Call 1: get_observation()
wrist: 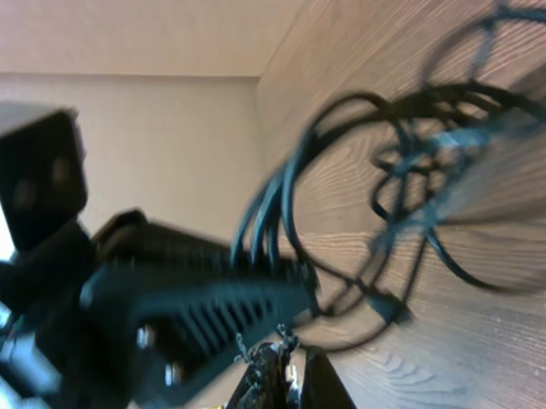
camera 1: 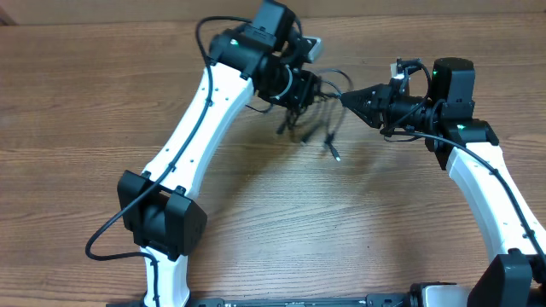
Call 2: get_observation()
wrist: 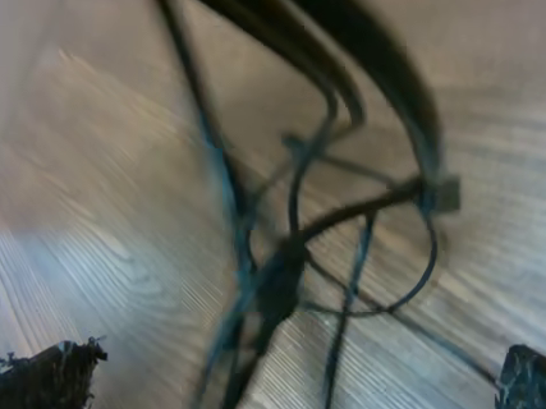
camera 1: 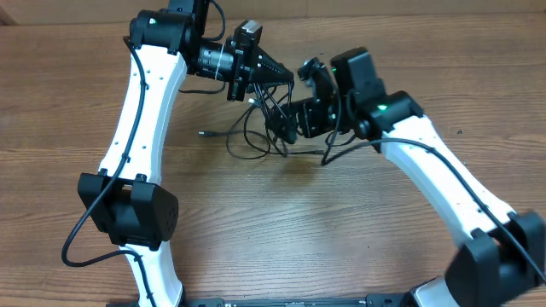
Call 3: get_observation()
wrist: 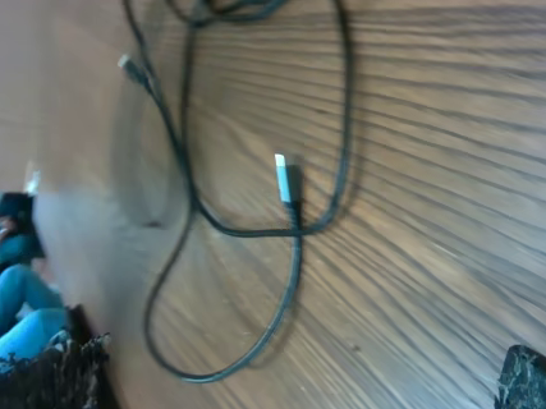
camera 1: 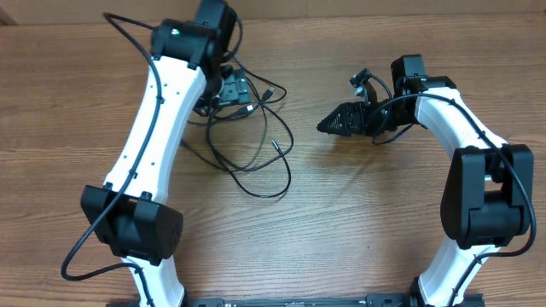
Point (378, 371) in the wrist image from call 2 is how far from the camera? About 277 millimetres.
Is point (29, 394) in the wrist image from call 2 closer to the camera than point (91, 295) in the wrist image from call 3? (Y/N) Y.
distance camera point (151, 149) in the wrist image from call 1 About 969 millimetres.
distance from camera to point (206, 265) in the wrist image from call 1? About 160 millimetres.
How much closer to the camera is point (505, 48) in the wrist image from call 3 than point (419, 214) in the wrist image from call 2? 132 millimetres.
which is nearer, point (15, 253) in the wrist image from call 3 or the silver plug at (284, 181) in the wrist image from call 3 The silver plug at (284, 181) in the wrist image from call 3.
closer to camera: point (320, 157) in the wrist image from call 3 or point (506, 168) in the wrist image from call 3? Point (506, 168) in the wrist image from call 3.
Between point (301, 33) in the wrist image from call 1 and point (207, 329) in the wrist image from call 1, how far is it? About 644 millimetres.
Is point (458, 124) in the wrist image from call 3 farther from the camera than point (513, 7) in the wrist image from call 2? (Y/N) N.
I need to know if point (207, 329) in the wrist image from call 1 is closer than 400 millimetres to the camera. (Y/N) Y.
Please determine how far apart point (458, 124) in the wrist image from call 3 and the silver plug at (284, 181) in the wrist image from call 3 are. About 109 millimetres.
